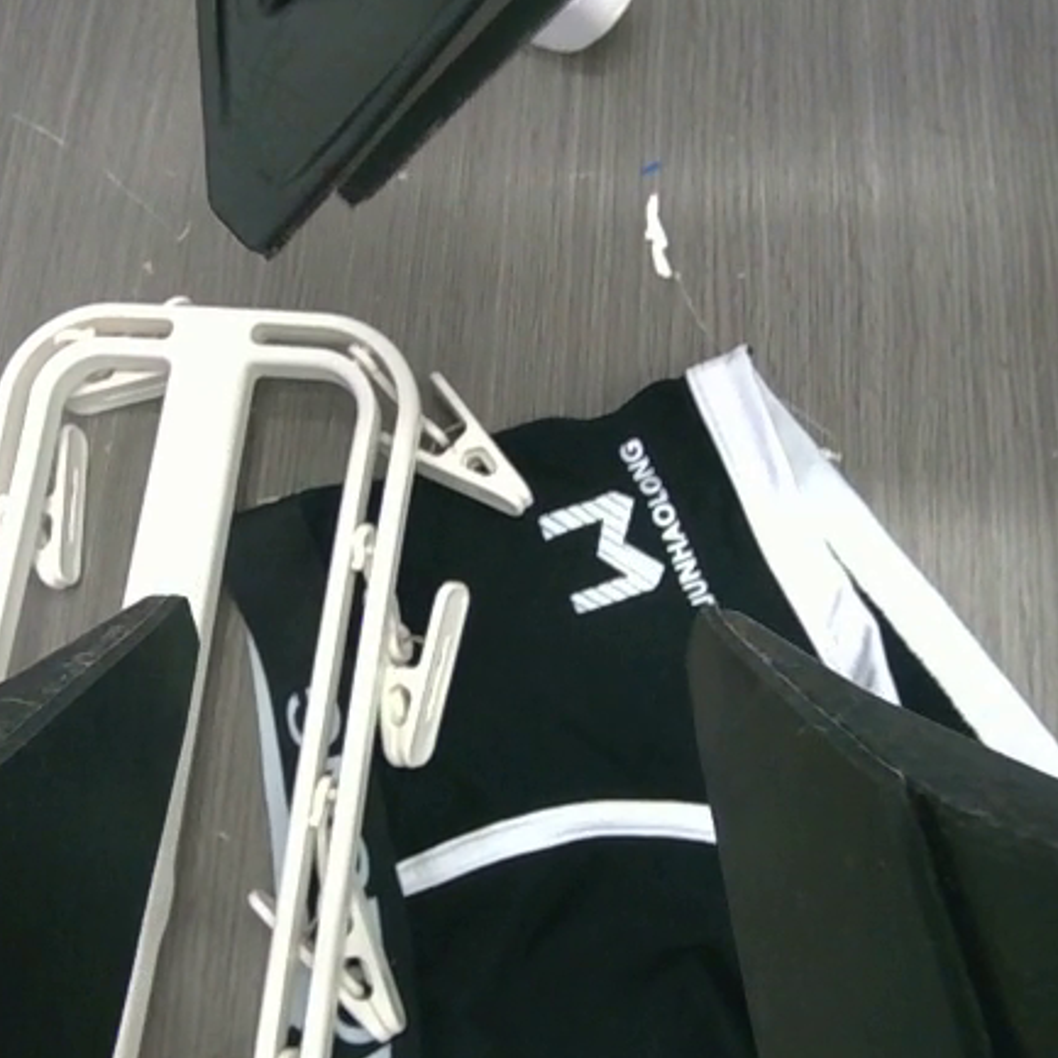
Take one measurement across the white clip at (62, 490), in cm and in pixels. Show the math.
Actual size ≈ 5.3 cm
Edges: (57, 588), (66, 427)
Size in the image = √((66 - 57)² + (588 - 427)²) = 161 px
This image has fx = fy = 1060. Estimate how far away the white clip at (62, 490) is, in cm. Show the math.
Distance from the camera = focal length × actual size / size in the image = 1060 × 5.3 / 161 = 34.9 cm
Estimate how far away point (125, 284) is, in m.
0.38
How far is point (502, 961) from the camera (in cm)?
28.6
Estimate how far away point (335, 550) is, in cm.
30.5
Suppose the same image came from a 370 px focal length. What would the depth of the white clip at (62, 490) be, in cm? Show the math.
Distance from the camera = focal length × actual size / size in the image = 370 × 5.3 / 161 = 12.2 cm
